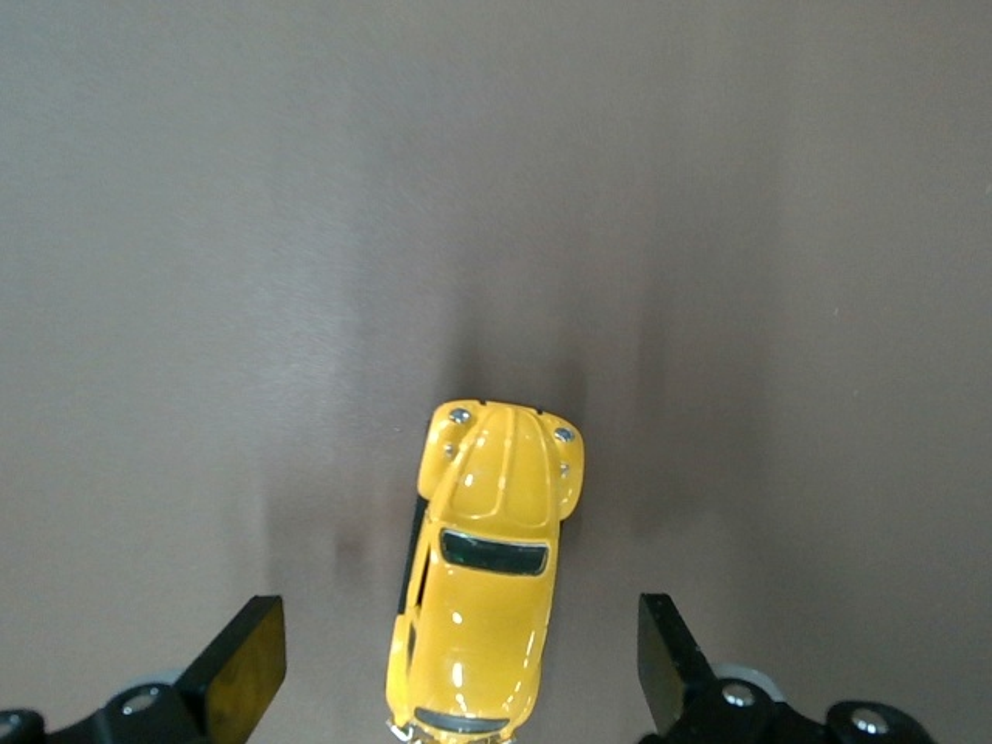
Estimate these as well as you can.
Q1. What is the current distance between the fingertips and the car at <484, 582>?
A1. 1.2 centimeters

